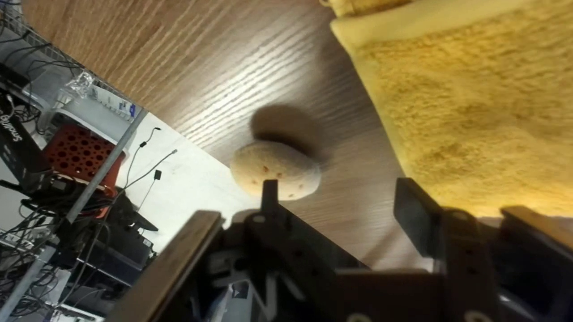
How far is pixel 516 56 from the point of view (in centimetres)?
12.1

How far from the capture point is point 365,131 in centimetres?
18.5

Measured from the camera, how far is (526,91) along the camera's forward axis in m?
0.130

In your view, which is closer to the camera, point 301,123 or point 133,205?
point 301,123

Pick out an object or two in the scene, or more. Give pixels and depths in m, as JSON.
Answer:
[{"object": "potato", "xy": [273, 167], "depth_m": 0.201}, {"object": "tabletop", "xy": [179, 57], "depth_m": 0.178}]

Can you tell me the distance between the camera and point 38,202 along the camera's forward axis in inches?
44.94

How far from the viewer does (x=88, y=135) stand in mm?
1286

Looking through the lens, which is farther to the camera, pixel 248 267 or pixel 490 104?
pixel 490 104

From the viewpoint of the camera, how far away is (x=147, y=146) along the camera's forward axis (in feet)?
5.708

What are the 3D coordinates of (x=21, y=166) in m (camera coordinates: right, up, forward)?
(-0.848, -0.016, 1.055)

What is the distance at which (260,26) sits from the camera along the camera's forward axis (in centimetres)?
14.7

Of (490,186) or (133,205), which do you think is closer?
(490,186)

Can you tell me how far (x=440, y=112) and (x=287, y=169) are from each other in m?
0.091

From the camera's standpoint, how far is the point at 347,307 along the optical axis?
75mm

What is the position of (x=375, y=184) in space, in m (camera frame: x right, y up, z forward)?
(0.062, -0.016, 0.226)

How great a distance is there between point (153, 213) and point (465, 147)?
2751 mm

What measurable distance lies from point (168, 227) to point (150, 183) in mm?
823

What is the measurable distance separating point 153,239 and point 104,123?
7.038 ft
